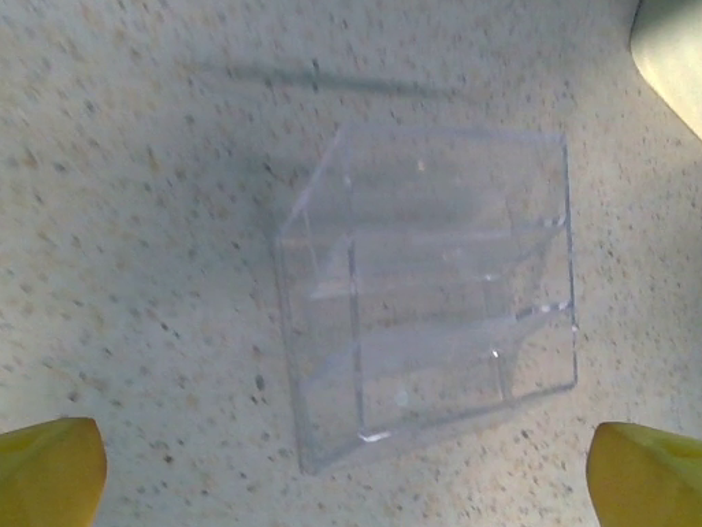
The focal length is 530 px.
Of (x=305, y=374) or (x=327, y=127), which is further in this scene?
(x=327, y=127)

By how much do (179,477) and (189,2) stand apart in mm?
185

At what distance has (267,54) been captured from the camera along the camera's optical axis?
0.228 m

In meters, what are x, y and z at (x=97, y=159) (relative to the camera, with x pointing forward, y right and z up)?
(0.188, -0.091, 0.038)

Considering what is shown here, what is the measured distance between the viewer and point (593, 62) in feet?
1.112

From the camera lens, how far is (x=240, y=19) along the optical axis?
225 mm

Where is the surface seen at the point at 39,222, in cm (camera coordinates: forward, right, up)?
(17.6, -10.6, 1.4)

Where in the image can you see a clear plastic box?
(433, 289)

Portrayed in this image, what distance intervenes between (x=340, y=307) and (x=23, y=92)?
142 millimetres

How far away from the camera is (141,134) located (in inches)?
7.76

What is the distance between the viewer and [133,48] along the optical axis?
20.1 cm

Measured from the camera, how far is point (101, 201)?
187 mm

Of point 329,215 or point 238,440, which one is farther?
point 329,215

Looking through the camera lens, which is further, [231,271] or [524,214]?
[524,214]

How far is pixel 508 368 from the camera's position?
0.261 metres

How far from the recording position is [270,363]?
0.206 m

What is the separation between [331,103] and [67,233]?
0.407 ft

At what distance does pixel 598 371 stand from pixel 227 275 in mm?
208
